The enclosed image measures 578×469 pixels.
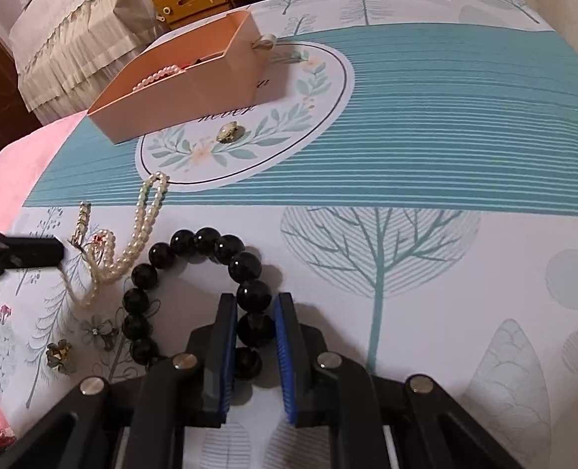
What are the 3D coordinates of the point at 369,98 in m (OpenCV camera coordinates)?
(0.058, -0.093, 0.190)

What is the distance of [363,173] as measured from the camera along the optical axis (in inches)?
6.26

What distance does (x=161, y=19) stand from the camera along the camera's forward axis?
980 mm

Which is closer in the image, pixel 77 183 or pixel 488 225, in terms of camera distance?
pixel 488 225

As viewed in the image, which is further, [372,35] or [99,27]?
[99,27]

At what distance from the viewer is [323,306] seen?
12.9 cm

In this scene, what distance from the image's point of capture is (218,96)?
0.718 ft

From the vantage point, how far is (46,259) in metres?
0.145

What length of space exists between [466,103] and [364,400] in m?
0.188

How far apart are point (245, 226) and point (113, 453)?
0.423 ft

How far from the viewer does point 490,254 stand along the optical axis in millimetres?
115

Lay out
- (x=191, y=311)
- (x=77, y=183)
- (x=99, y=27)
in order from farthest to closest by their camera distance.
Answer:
(x=99, y=27) → (x=77, y=183) → (x=191, y=311)

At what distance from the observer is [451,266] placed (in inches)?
4.70

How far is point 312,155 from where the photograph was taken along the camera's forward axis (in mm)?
177

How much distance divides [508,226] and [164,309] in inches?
7.11

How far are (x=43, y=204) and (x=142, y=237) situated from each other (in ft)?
0.720

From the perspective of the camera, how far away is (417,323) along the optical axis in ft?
0.370

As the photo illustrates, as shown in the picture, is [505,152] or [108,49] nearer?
[505,152]

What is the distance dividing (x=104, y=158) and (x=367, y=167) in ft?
0.867

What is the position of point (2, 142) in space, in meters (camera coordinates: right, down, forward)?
(-2.903, -0.934, 1.963)

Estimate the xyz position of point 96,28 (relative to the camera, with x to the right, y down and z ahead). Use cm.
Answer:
(-86.2, -96.0, 94.9)

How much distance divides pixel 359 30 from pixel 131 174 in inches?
10.26

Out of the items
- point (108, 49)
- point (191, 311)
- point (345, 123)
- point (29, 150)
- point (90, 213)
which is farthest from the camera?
point (108, 49)
